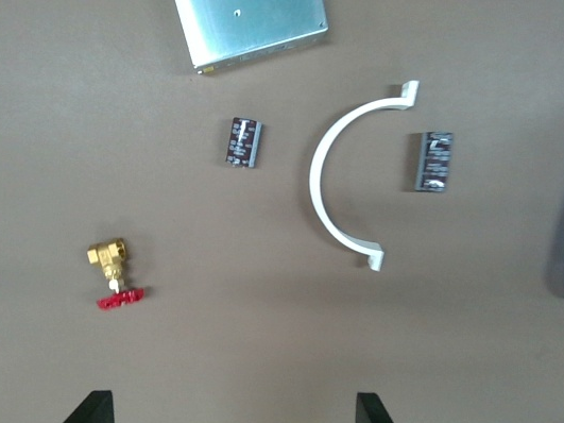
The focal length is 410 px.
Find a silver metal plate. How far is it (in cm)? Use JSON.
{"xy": [227, 32], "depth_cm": 37.9}
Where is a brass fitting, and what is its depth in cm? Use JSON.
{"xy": [109, 254], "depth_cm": 44.9}
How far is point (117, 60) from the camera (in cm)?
41.7
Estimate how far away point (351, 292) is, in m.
0.494
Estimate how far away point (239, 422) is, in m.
0.541
